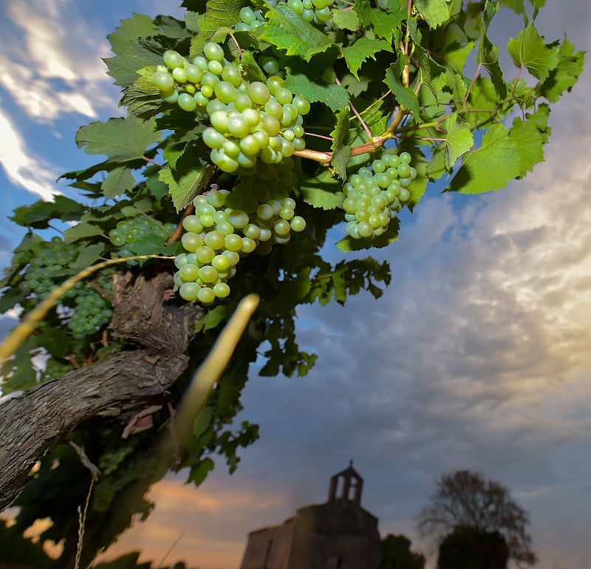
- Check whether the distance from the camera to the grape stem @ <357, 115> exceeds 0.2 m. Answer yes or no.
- yes
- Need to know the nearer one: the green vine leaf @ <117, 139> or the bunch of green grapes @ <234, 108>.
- the bunch of green grapes
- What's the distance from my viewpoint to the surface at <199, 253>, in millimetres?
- 411 mm
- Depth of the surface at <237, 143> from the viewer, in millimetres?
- 315 mm
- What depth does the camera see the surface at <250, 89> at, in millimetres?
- 328 mm
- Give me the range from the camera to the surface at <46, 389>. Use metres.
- 0.535 m
